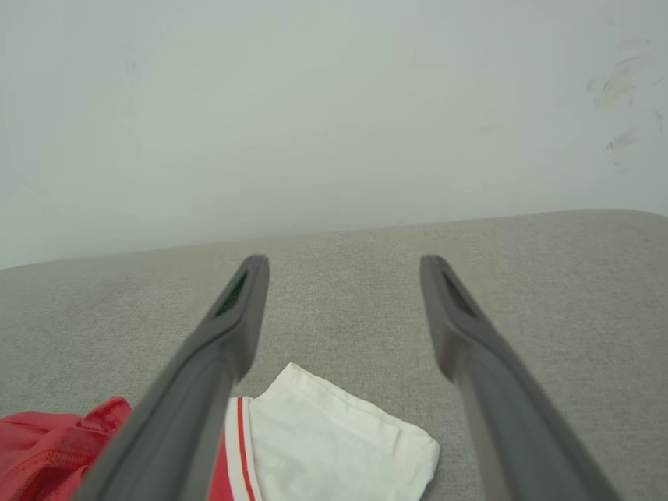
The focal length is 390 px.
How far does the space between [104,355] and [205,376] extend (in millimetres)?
368

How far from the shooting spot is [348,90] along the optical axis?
0.584 meters

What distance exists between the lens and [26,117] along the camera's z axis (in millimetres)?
668

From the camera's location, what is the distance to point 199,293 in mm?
437

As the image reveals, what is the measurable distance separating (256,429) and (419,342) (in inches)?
5.73

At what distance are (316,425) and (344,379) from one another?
4.4cm

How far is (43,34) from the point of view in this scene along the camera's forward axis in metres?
0.590

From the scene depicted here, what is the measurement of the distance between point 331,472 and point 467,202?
0.529 metres

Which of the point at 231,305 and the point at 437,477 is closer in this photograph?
the point at 231,305

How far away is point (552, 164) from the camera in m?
0.605

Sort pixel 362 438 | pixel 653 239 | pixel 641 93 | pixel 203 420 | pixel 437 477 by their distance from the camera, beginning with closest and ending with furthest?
pixel 203 420
pixel 437 477
pixel 362 438
pixel 653 239
pixel 641 93

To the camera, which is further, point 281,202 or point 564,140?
point 281,202

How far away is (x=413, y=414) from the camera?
0.880ft

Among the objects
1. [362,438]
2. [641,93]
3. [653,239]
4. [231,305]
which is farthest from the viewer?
[641,93]

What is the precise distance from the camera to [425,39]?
1.751 ft

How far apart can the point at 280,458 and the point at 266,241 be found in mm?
325

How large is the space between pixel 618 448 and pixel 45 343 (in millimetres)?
522

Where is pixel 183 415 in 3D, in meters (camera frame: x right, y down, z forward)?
(-0.026, 0.028, 0.066)

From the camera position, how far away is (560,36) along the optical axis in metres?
0.510

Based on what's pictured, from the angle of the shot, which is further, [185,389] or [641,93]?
[641,93]

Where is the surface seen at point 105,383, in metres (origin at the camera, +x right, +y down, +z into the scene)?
(-0.206, 0.120, 0.342)

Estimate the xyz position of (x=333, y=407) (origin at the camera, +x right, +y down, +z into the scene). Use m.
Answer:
(-0.001, 0.114, 0.278)

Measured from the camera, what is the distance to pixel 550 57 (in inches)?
20.68
